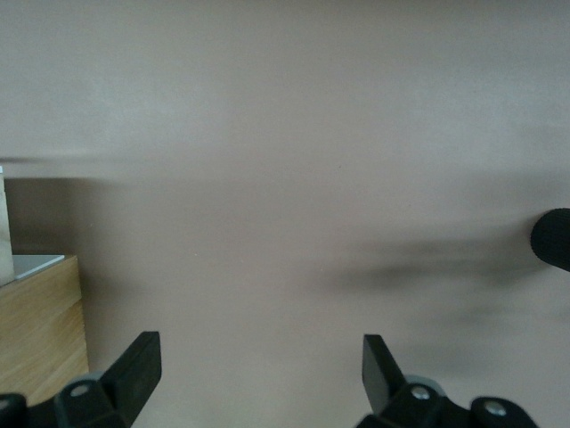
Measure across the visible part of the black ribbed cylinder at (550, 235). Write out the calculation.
Actual size: about 8.5 cm
Endpoints: (550, 211), (550, 264)
Apparent size = 264 - 211 = 53 px
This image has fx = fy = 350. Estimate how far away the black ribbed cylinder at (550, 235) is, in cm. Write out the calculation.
Distance from the camera = focal length * actual size / apparent size = 350 * 8.5 / 53 = 56.1 cm
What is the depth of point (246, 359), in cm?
59.9
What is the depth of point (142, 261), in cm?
56.3
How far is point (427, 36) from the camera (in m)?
0.511
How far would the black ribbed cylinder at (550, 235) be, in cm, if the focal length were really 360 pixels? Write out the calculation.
Distance from the camera = focal length * actual size / apparent size = 360 * 8.5 / 53 = 57.7 cm
